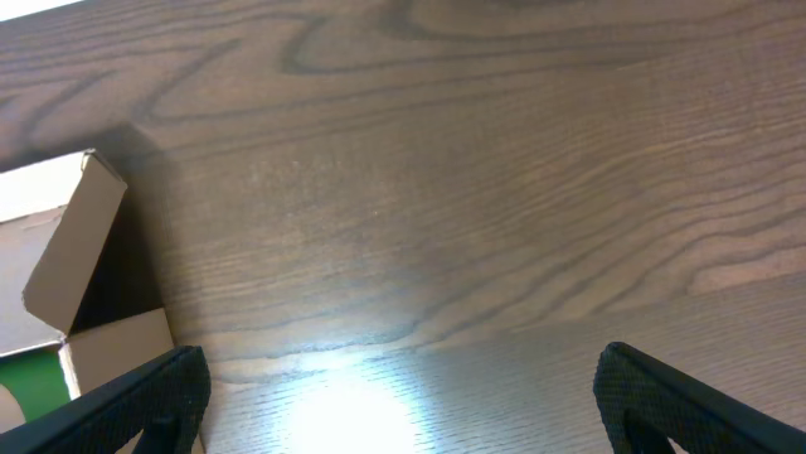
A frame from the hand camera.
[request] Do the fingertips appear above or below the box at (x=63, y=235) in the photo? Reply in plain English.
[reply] The fingertips appear below the box at (x=63, y=235) in the photo.
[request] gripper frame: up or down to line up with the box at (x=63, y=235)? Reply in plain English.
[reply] In the end effector's frame, the vertical direction toward the box at (x=63, y=235) is down.
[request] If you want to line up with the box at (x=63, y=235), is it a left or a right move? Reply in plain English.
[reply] With respect to the fingers, the box at (x=63, y=235) is located on the left.
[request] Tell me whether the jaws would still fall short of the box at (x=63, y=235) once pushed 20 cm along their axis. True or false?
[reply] false
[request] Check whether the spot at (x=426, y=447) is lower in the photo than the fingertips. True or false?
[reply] True.
